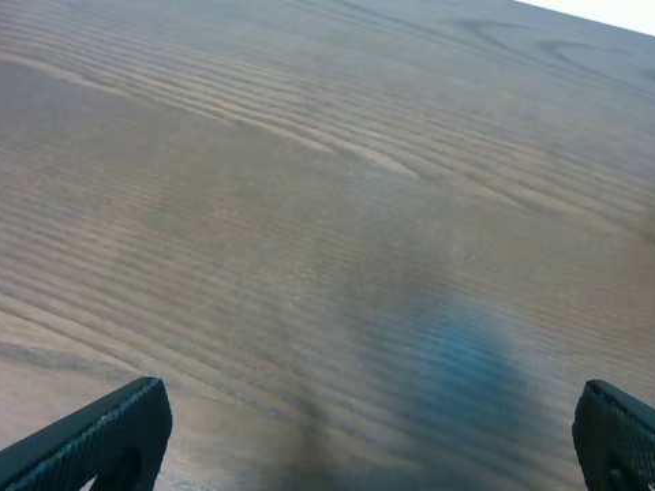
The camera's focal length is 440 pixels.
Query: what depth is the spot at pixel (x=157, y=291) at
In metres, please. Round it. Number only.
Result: 0.24
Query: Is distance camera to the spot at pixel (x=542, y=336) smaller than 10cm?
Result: No.
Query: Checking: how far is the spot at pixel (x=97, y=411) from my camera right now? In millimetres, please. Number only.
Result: 79
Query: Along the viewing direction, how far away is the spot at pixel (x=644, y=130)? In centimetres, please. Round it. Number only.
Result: 36
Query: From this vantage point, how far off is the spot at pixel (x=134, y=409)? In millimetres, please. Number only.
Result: 87
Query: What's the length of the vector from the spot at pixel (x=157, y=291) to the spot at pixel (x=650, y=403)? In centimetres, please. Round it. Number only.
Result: 26
